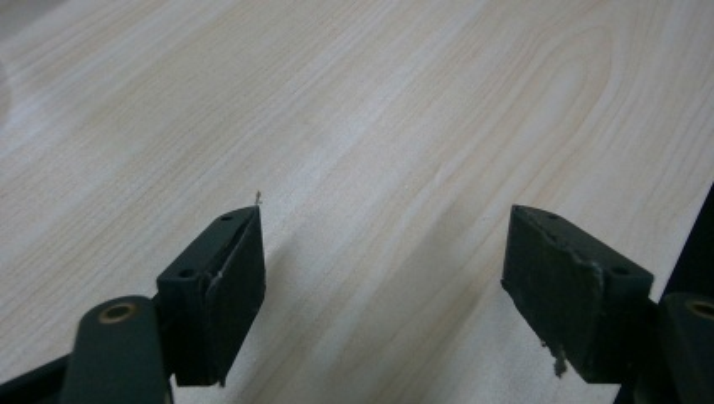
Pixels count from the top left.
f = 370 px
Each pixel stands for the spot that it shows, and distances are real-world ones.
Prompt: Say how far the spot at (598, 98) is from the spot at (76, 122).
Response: approx. 7.7 in

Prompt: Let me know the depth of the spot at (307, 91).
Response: approx. 5.4 in

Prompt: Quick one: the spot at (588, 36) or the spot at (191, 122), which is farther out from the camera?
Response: the spot at (588, 36)

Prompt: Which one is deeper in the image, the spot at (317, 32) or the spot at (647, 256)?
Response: the spot at (317, 32)

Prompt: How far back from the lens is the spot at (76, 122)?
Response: approx. 5.0 in

